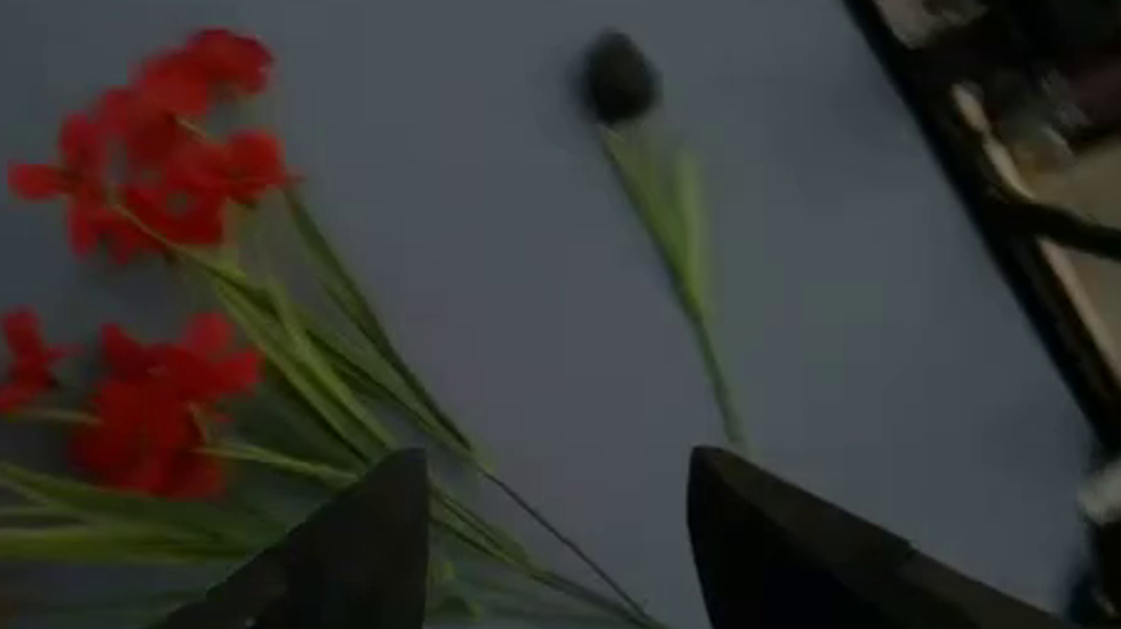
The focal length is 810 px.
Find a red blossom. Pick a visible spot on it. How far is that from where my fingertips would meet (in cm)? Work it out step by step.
Where the fingertips would meet: pixel (564, 481), depth ≈ 11.0 cm
Red blossom: pixel (28, 381), depth ≈ 22.4 cm
Ahead = object depth − fingertip depth = 22.4 − 11.0 = 11.4 cm
Right of the fingertips ≈ -14.0 cm
Down from the fingertips ≈ -0.8 cm
Distance = √(ahead² + right² + down²) = √(11.4² + (-14.0)² + (-0.8)²) = 18.1 cm
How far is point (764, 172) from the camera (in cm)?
50.6
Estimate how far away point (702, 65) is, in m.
0.499
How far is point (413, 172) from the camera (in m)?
0.334
